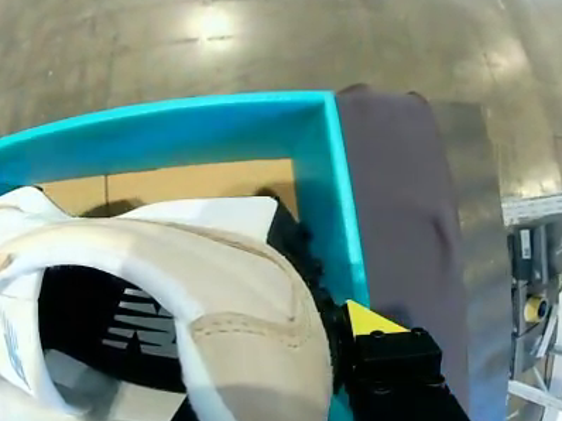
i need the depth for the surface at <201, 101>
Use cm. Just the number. 17.3
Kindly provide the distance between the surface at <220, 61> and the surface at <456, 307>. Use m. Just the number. 1.190
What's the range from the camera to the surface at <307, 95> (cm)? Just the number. 18.3
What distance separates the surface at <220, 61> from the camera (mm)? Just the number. 1114
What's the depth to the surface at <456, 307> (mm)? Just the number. 342
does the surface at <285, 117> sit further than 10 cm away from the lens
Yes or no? yes
